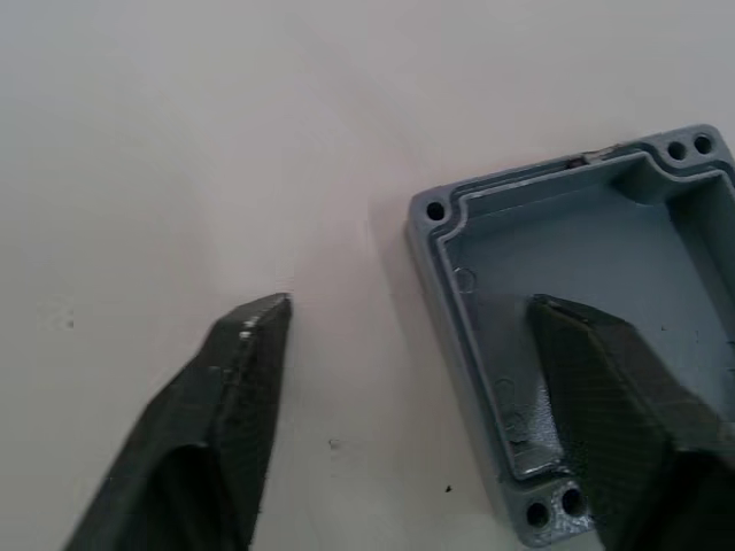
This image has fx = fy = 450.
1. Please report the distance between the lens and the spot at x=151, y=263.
Around 0.104 metres.
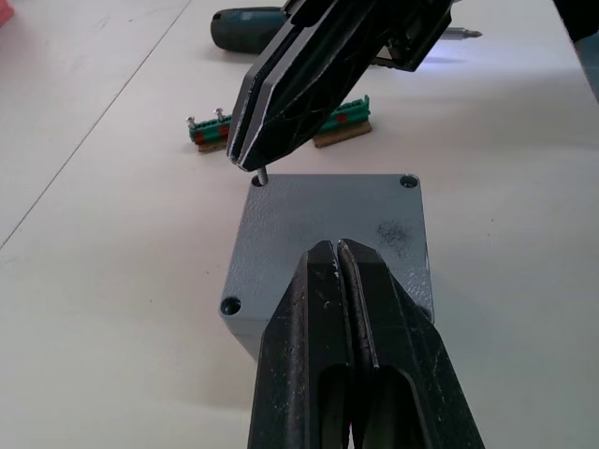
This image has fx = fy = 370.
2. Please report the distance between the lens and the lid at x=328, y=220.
Around 0.150 metres.
